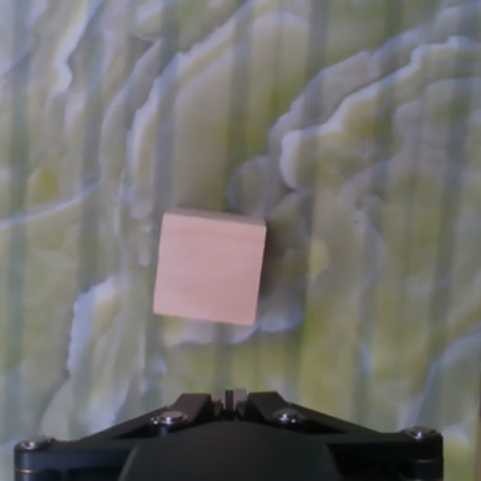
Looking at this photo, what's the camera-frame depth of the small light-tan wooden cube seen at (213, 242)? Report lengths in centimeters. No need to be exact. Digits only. 29
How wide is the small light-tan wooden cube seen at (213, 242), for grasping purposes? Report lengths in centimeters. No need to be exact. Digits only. 5
